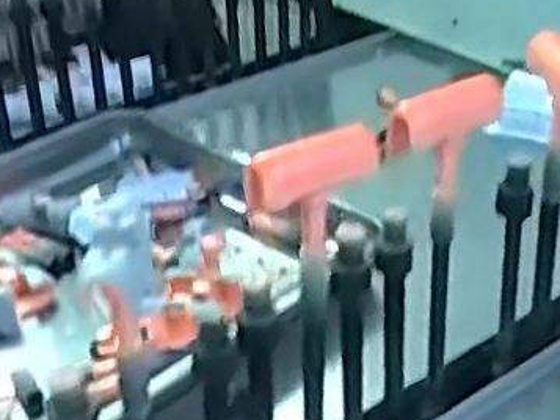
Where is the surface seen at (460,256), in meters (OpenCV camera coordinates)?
(0.127, 0.033, 0.729)

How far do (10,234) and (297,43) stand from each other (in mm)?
511

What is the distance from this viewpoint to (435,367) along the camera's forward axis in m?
0.725

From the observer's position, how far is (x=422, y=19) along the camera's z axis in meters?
1.588

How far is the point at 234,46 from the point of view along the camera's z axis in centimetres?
129.0

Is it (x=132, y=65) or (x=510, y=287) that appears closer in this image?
(x=510, y=287)

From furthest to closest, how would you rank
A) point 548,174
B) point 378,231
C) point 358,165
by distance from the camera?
point 548,174, point 378,231, point 358,165

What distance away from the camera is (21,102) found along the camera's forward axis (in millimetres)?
1130

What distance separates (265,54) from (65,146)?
344 mm

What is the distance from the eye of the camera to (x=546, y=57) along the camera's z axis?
0.694 meters

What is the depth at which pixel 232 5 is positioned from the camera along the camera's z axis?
1271 millimetres

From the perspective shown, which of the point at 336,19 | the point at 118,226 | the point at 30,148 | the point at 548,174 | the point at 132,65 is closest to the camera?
the point at 118,226

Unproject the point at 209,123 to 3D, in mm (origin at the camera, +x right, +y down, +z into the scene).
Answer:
(-89, -110, 1307)

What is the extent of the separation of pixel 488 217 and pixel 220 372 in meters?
0.242

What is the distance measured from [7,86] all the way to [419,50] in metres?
0.570

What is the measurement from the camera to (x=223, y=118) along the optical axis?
1.313 metres

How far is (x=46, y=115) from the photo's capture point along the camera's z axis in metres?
1.155

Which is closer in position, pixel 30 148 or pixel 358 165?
pixel 358 165

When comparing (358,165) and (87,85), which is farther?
(87,85)

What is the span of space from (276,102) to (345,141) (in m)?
0.794

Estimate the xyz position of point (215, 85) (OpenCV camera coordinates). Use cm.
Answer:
(-8.0, -15.6, 129.7)

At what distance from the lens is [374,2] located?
66.67 inches

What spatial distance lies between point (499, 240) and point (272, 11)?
2.162 ft
